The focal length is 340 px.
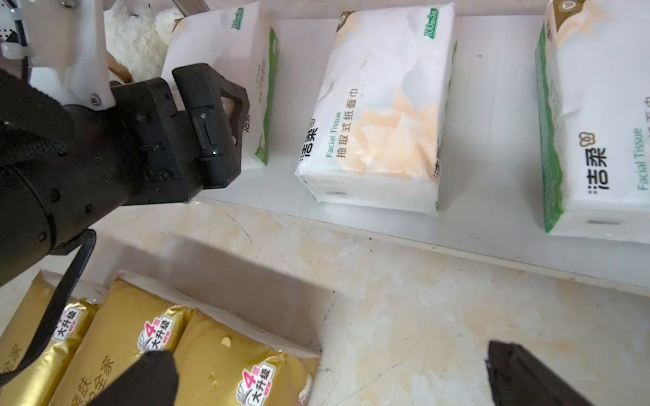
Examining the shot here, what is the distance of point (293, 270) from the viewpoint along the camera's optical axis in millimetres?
328

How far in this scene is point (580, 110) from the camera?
18.1cm

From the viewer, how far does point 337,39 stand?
0.26m

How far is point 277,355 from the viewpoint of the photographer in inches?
9.22

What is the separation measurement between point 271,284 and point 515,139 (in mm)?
236

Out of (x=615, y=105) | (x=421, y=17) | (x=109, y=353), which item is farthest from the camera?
(x=109, y=353)

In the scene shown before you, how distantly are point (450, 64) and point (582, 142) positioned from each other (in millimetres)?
98

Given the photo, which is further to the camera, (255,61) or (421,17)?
(255,61)

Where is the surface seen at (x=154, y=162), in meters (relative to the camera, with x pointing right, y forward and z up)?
(-0.097, 0.195, 0.022)

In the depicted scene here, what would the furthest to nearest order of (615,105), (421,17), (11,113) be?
1. (421,17)
2. (615,105)
3. (11,113)

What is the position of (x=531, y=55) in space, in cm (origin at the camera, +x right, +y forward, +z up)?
(16.5, 26.5, 11.1)

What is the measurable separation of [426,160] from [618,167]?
0.09m

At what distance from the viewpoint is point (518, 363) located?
8.5 cm

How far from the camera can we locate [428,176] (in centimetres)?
19.9

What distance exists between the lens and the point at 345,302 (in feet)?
1.00

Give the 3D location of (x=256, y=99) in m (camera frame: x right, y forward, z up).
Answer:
(-0.058, 0.286, 0.082)

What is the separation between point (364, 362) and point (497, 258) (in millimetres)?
132

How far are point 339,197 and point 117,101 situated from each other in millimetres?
147

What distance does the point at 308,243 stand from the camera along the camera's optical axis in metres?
0.33

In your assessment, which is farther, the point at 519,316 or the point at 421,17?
the point at 519,316

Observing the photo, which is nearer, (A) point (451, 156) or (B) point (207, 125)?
(B) point (207, 125)

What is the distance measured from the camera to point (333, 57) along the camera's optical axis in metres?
0.25

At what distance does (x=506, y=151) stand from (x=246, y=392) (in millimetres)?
234
